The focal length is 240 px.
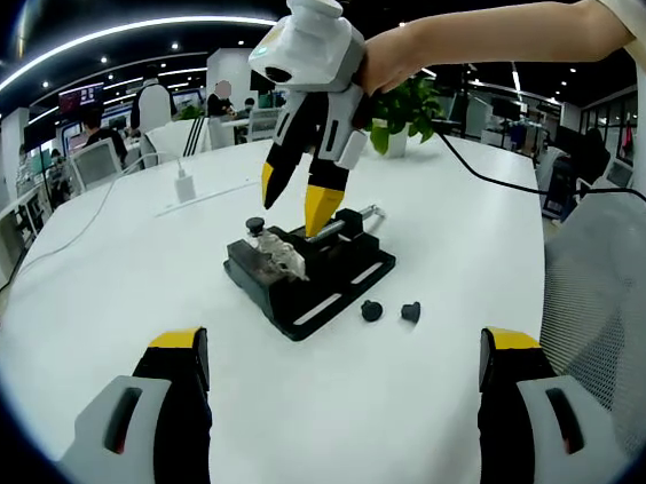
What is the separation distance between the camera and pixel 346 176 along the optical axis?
0.199 m

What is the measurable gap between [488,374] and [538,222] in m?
0.490

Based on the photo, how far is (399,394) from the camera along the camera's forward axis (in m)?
0.140

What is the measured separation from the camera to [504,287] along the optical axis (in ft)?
0.720

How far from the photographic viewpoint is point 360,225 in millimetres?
279

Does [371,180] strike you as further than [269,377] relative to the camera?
Yes

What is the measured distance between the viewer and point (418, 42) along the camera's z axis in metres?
0.139

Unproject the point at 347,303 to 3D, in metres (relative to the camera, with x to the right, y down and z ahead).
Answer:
(0.022, 0.057, 0.217)

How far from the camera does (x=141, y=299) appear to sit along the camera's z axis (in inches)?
8.37

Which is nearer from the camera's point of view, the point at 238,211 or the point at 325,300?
the point at 325,300

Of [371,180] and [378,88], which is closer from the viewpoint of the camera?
[378,88]

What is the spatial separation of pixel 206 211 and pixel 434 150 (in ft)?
3.125

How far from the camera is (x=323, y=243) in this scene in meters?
0.258

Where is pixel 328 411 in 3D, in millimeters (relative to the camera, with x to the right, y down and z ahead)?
(1, 113, 133)

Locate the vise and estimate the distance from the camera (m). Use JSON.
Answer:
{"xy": [308, 268], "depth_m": 0.208}

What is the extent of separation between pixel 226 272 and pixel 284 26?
246 millimetres

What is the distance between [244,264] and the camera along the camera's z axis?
8.06 inches

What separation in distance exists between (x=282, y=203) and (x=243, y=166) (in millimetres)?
330
